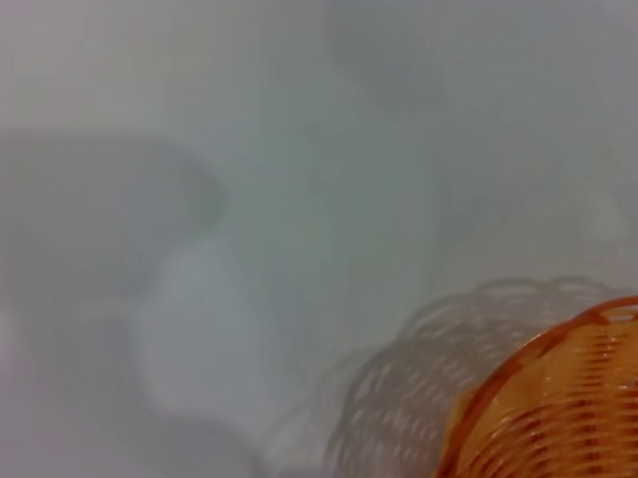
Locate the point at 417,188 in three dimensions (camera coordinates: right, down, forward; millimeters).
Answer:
(35, -18, 232)

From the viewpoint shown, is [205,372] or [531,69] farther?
[531,69]

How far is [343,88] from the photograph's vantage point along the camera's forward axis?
22.9 cm

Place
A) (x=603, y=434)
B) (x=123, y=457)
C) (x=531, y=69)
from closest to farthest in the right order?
(x=123, y=457), (x=603, y=434), (x=531, y=69)

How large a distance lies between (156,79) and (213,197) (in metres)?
0.042

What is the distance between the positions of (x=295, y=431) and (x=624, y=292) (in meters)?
0.142

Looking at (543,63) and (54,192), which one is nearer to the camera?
(54,192)

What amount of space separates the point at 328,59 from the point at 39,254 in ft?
0.381

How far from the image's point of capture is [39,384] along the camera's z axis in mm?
179

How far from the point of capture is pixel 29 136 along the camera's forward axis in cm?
19.1

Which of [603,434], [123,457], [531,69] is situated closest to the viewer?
[123,457]

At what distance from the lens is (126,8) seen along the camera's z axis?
208 mm

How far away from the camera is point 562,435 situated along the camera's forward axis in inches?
8.16

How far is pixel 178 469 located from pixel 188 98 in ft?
0.374

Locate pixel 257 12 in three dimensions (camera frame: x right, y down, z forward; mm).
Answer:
(-21, -78, 223)

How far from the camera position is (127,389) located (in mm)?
186

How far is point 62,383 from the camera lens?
0.593ft

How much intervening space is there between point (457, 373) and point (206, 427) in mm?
87

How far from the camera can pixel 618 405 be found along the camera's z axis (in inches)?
8.50

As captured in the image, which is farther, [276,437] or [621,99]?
[621,99]

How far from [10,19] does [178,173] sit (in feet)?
0.219

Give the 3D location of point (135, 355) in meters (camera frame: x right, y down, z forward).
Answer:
(-0.053, 0.034, 0.189)

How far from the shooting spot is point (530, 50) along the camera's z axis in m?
0.260
